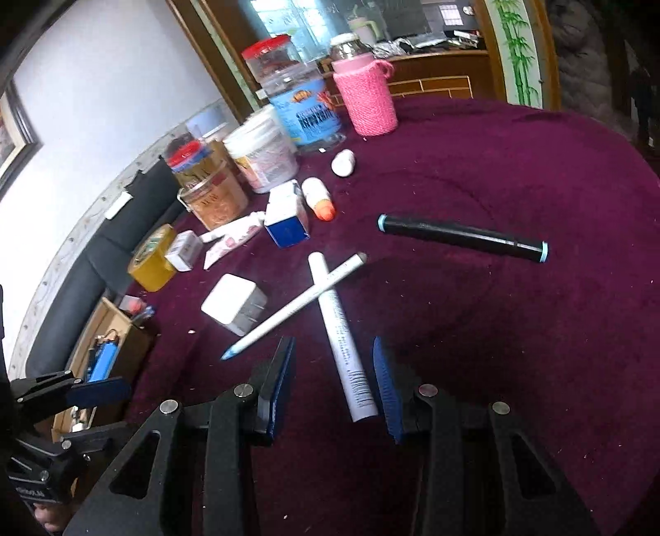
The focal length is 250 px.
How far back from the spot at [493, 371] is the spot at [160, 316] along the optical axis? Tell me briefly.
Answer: by 0.162 metres
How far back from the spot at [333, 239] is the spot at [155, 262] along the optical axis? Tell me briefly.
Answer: by 0.067 metres
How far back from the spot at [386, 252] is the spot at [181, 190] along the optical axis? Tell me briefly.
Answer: by 0.094 metres
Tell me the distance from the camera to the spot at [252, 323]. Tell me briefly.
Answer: Around 0.212 metres.
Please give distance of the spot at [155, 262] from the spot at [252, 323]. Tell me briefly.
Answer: roughly 0.226 metres
